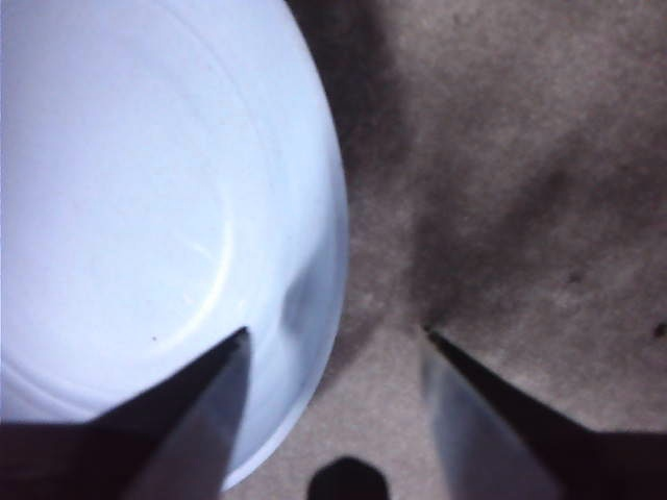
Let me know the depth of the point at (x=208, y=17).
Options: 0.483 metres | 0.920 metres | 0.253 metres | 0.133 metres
0.133 metres
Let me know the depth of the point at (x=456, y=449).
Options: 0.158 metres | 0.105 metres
0.105 metres
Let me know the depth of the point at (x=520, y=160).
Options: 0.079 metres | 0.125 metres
0.125 metres
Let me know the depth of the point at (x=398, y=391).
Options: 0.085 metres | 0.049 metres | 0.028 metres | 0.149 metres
0.149 metres
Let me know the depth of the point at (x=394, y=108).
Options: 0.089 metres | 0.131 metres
0.131 metres
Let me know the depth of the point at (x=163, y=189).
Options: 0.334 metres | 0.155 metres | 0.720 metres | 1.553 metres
0.155 metres
